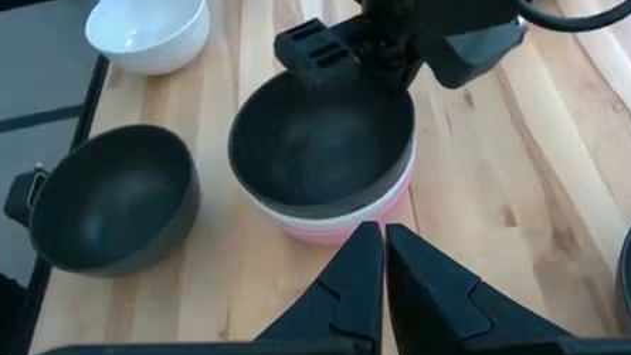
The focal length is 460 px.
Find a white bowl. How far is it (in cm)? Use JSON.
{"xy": [148, 22], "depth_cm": 60.9}
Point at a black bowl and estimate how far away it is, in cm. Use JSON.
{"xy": [318, 142], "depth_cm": 40.8}
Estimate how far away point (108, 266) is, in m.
0.360
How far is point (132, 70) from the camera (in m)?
0.556
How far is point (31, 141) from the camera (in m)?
1.745
